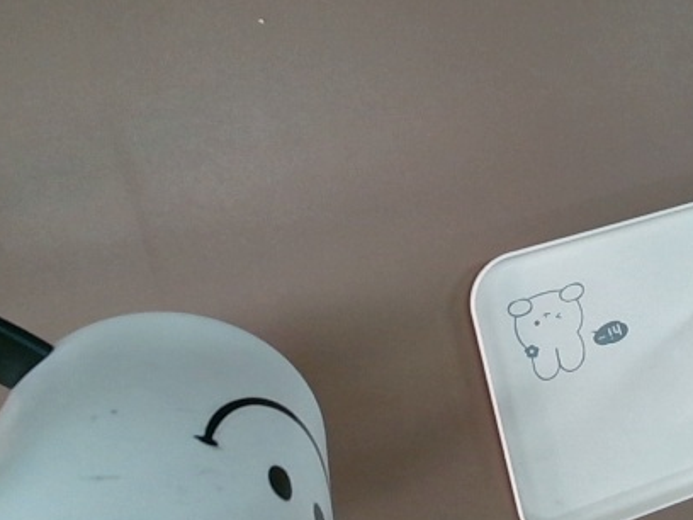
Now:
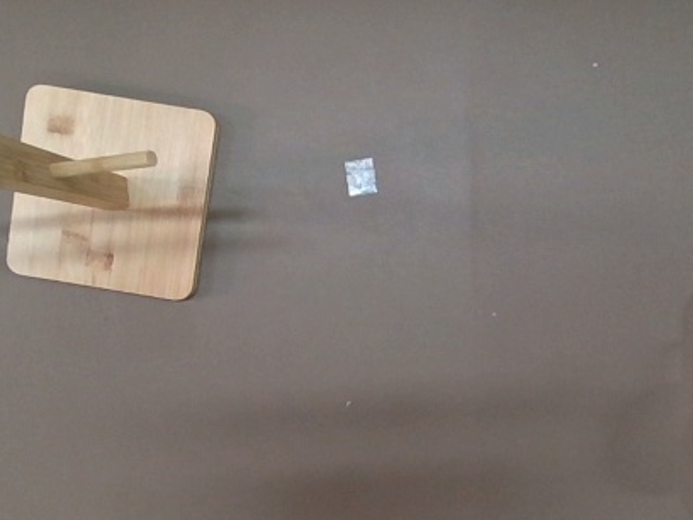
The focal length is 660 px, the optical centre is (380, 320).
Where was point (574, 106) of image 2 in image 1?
[248, 81]
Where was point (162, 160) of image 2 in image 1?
out of view
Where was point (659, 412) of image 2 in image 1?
[449, 435]
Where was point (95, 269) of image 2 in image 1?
out of view
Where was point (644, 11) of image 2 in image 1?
out of view
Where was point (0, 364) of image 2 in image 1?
out of view
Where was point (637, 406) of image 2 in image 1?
[422, 437]
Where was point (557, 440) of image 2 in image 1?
[337, 505]
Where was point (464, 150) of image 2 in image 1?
[114, 169]
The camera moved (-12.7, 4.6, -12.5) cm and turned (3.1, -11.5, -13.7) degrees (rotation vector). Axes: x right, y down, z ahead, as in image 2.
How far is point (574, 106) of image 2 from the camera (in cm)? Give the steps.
Match in image 1: (248, 81)
Lens distortion: small
With the camera's turn undone = (248, 81) rotated by (-3.1, 11.5, 13.7) degrees = (436, 115)
Parallax in x = 436 - 574 = -138 px
Pixels from centre = 436 - 380 = 56 px
Depth = (focal length * move right - pixels from centre * move ahead) / parallax = (660 * (-12.7) - 56 * (-12.5)) / (-138) = (-8382 - (-700)) / (-138) = -7682 / (-138) = 55.7 cm
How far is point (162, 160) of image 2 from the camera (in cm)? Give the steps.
Match in image 1: out of view, so can't triangulate
Depth: about 54.9 cm
